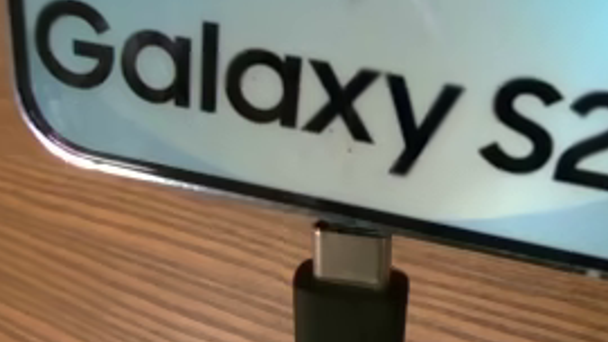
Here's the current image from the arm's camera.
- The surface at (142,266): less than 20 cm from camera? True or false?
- false
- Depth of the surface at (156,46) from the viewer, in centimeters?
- Maybe 6.8 cm.
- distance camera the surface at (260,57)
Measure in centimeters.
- 6.6 cm or so.
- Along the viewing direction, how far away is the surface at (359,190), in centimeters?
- I'd estimate 6.8 cm.
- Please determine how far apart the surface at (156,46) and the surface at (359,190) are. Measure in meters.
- roughly 0.023 m
